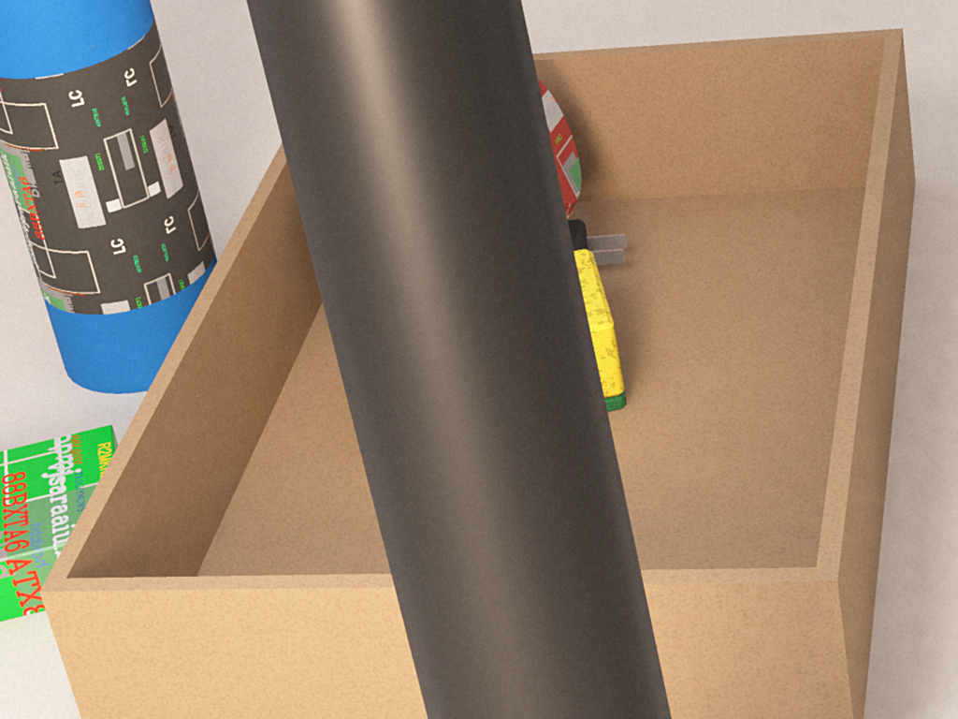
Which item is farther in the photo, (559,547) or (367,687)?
(367,687)

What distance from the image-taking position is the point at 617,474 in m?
0.491

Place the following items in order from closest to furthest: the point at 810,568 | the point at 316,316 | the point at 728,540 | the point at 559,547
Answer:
the point at 559,547 < the point at 810,568 < the point at 728,540 < the point at 316,316

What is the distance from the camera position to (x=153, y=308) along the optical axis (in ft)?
3.390

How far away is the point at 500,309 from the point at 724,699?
348mm

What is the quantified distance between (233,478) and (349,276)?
1.701ft

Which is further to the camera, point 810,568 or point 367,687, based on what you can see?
point 367,687

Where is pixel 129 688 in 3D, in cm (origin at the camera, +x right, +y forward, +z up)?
(-11.7, 82.5, -11.0)

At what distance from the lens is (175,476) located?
2.983 feet

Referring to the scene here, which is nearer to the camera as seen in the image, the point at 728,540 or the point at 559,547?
the point at 559,547

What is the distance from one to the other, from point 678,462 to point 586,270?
97 mm

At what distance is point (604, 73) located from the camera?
1.084m

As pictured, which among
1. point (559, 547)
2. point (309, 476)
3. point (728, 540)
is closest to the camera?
point (559, 547)

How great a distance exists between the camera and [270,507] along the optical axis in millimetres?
956

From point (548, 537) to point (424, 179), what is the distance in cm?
7.7

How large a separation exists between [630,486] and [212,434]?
16.1cm

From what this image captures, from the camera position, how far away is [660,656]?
2.535 feet

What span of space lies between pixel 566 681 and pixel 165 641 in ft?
1.137

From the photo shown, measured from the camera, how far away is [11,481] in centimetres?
95.7

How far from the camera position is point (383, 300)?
45.7 centimetres

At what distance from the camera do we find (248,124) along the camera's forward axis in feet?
4.125

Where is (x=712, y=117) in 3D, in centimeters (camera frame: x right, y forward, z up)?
(10.3, 108.6, 10.6)

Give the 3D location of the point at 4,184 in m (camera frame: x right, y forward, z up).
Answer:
(-0.239, 1.245, 0.088)
